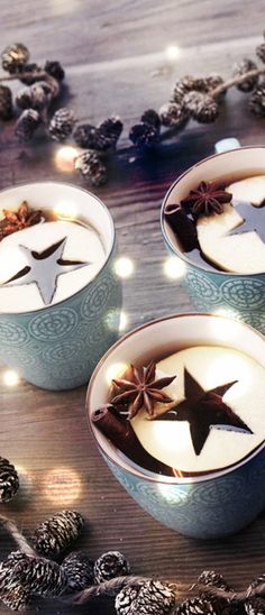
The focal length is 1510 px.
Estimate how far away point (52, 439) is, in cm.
77.2
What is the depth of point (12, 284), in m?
0.777
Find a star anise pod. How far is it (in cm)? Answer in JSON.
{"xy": [140, 388], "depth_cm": 70.7}
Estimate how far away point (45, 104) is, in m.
0.914
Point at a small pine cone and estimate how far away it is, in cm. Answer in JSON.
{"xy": [57, 533], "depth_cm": 72.0}
